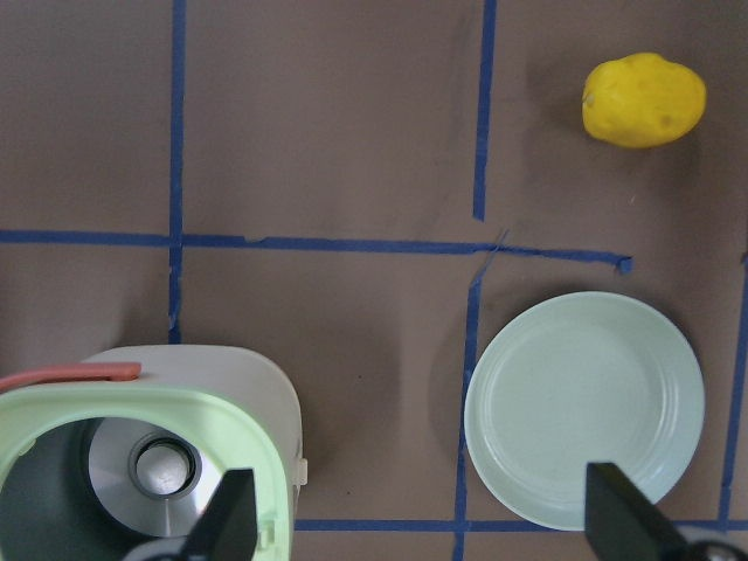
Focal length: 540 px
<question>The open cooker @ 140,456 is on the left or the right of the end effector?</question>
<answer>left</answer>
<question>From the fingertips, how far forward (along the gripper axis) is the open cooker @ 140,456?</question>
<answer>about 232 mm</answer>
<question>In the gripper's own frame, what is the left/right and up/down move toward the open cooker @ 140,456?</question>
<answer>187 mm to the left; 93 mm down</answer>
